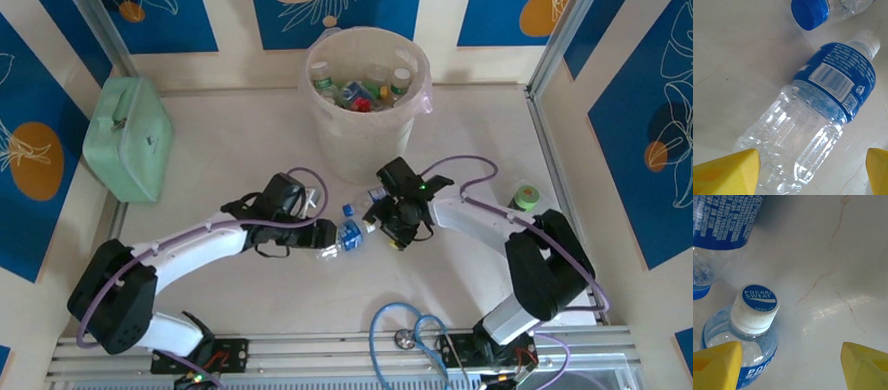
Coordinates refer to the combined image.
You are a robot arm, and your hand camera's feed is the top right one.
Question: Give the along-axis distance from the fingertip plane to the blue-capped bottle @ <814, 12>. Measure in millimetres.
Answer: Approx. 75 millimetres.

